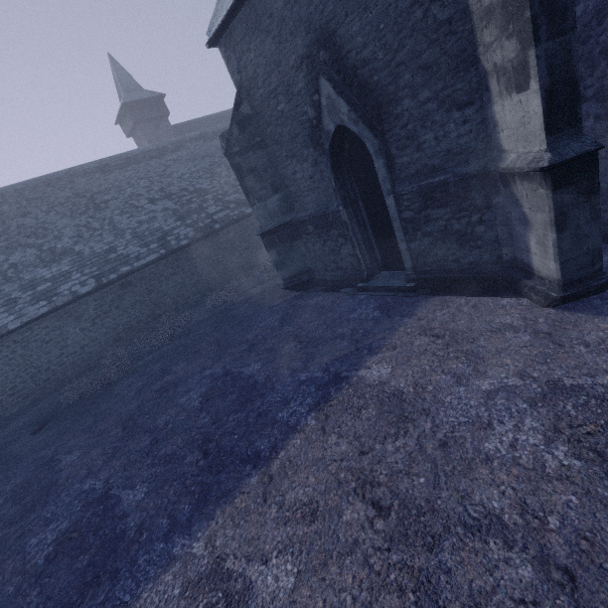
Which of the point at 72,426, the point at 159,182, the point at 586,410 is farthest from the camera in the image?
the point at 159,182

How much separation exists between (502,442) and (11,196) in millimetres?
23067

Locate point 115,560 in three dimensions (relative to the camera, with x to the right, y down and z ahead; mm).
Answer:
(-2605, 3558, 4405)

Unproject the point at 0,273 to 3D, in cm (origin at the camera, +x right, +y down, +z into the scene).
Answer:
(-1300, -129, 1376)

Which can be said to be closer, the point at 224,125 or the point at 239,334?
the point at 239,334

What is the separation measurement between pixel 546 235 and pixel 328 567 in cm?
538

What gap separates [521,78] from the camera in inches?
172

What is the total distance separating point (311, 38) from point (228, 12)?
262 centimetres

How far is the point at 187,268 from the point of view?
16415 mm

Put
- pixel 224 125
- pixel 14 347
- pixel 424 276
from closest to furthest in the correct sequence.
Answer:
pixel 424 276
pixel 14 347
pixel 224 125

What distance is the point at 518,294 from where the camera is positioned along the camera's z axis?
6.03 metres

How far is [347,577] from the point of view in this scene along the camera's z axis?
3107 mm

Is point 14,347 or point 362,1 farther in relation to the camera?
point 14,347

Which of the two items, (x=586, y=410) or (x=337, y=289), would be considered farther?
(x=337, y=289)

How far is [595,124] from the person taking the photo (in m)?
5.61

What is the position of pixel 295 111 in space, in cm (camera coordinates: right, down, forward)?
(-21, -492, 818)

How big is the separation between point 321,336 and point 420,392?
330cm

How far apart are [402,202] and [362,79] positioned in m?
2.60

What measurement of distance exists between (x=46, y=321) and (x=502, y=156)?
16.3m

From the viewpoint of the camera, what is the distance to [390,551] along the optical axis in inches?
124

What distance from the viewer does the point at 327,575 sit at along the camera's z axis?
3193 millimetres

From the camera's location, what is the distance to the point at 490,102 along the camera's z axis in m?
5.16

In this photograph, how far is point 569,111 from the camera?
4217mm
